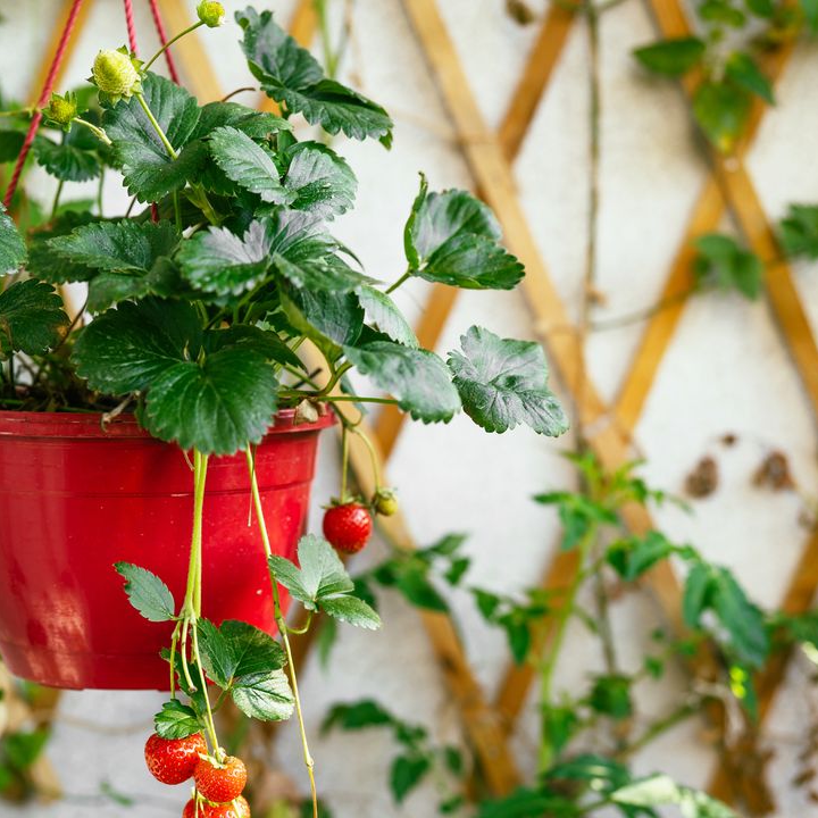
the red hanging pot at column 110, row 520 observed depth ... 76 centimetres
